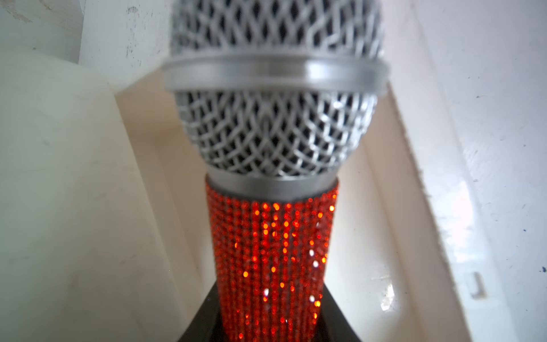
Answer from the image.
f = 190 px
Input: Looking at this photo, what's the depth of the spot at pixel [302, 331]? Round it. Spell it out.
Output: six centimetres
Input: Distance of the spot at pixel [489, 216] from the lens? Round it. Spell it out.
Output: eighteen centimetres
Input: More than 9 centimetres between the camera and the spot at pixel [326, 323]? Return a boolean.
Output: false
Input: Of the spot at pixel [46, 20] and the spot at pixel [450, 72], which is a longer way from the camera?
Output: the spot at pixel [46, 20]
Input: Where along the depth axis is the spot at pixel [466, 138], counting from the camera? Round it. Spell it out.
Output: eighteen centimetres
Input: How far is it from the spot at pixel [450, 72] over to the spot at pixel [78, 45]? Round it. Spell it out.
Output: fifty-two centimetres
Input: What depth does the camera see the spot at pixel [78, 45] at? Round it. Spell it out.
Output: thirty-two centimetres
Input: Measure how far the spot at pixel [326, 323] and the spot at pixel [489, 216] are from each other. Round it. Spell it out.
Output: twenty-two centimetres
